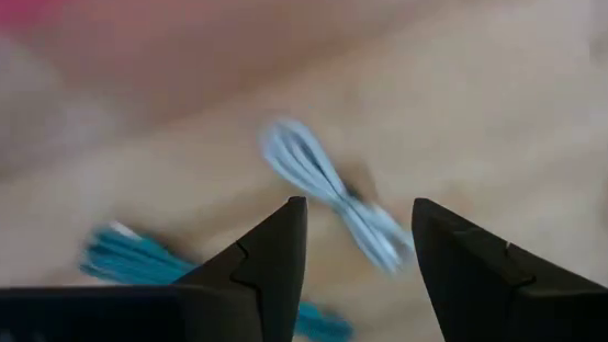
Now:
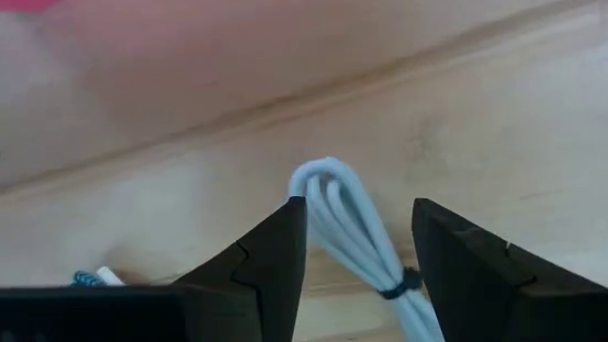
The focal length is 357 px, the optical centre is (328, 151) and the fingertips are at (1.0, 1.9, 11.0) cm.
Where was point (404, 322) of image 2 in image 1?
[354, 232]
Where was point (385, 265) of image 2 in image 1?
[332, 186]
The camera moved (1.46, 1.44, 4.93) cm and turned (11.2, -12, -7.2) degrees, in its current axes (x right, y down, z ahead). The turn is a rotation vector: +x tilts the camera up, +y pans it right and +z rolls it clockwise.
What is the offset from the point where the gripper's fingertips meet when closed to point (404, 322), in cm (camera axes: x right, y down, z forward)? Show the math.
Match in image 1: (354, 232)
Lens distortion: too large to triangulate
Depth by eye ≈ 13.9 cm
Right of the camera = (x - centre x) · depth / focal length = (404 - 328) · 13.9 / 357 = 3.0 cm
Down from the camera = (y - centre y) · depth / focal length = (322 - 151) · 13.9 / 357 = 6.7 cm
From the fingertips = (right, down, depth) - fingertips = (3.0, 6.7, 13.9) - (1.0, 1.9, 11.0) = (2.0, 4.8, 2.9) cm
Is that point where the fingertips would close? no
